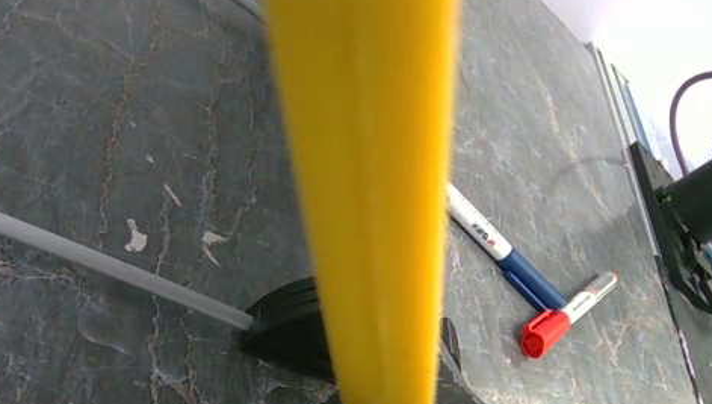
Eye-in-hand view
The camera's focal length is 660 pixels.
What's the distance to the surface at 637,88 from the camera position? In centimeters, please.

The z-distance from the camera to the surface at 637,88 is 83.6 centimeters.

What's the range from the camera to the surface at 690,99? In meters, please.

The surface at 690,99 sits 0.842 meters from the camera.

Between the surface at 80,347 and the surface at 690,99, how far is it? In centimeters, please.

The Euclidean distance from the surface at 690,99 to the surface at 80,347 measures 86.9 centimeters.

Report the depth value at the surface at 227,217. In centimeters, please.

The camera sees the surface at 227,217 at a depth of 21.4 centimeters.

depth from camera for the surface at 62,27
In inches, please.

Looking through the camera, the surface at 62,27 is about 8.4 inches away.

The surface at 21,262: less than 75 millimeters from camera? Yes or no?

No

